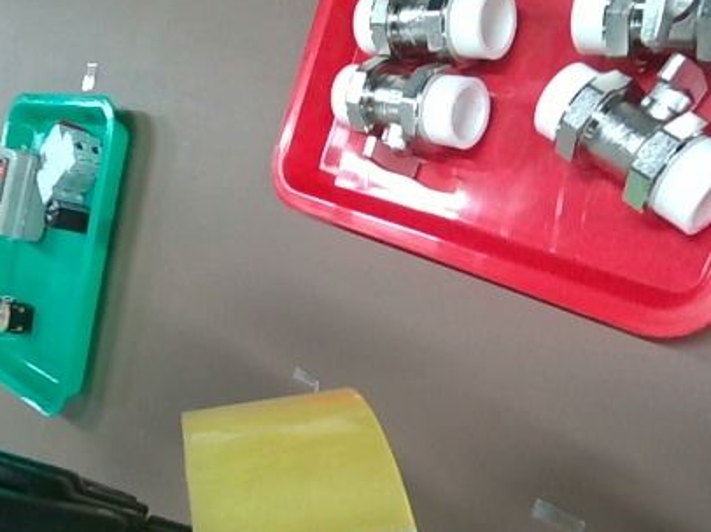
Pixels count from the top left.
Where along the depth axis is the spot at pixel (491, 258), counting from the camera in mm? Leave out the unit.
395

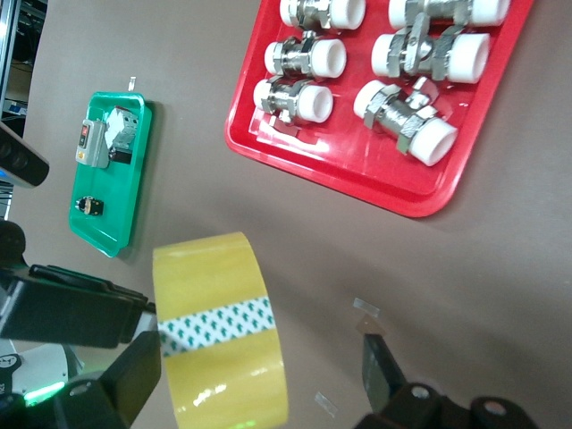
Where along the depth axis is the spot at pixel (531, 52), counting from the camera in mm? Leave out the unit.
305

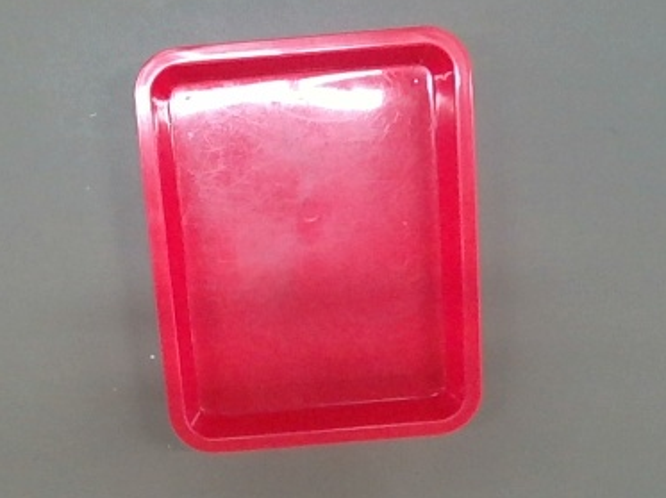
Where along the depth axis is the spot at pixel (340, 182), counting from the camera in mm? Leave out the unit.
586

